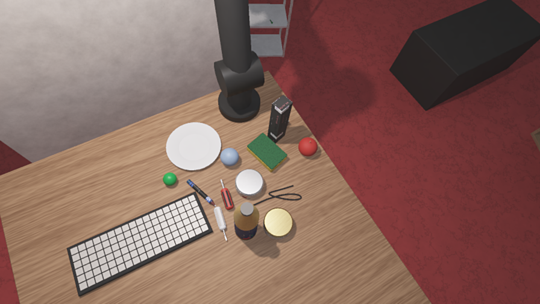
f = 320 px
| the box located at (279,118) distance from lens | 90.1 centimetres |
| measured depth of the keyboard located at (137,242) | 84.6 centimetres |
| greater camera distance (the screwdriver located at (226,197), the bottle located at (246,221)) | the screwdriver |
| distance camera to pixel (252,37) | 211.7 centimetres |
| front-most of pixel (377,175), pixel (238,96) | pixel (238,96) |
